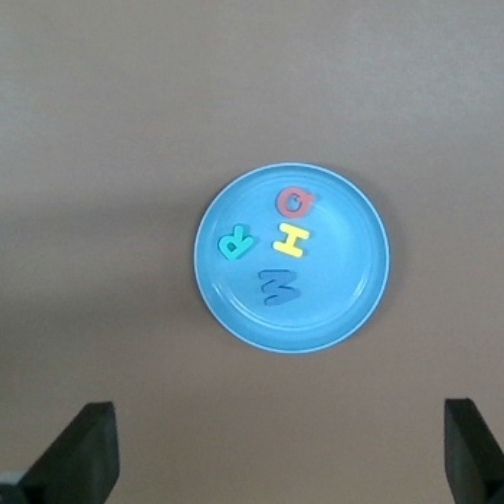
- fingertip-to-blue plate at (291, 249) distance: 41.7 cm
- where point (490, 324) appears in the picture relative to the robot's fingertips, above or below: above
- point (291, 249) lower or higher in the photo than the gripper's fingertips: higher
